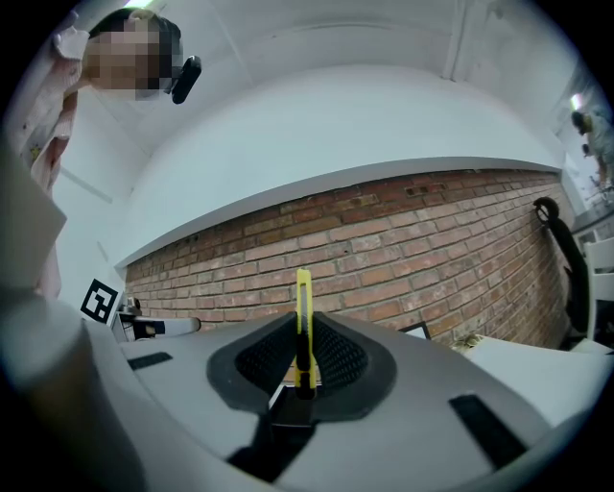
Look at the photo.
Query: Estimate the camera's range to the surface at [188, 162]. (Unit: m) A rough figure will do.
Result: around 0.73 meters
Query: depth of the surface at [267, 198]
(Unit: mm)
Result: around 525 millimeters
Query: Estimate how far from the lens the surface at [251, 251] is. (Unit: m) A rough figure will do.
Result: around 0.58 meters
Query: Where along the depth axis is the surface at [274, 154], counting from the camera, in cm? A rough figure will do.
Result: around 54 centimeters
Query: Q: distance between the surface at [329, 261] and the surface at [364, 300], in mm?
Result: around 177 millimeters
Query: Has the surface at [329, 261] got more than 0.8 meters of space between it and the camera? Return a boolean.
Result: false
